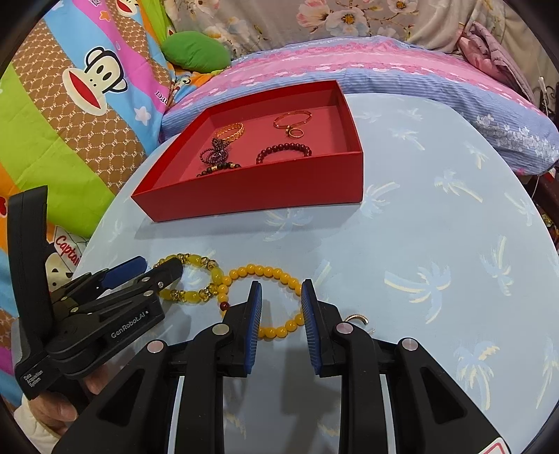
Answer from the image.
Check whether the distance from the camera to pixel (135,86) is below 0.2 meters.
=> no
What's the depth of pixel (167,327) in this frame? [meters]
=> I'd say 0.15 meters.
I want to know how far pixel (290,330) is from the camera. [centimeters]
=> The depth is 13 centimeters.
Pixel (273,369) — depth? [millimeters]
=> Maybe 117 millimeters.
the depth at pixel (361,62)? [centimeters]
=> That's 40 centimeters.
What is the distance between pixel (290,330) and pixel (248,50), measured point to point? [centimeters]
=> I get 131 centimeters.
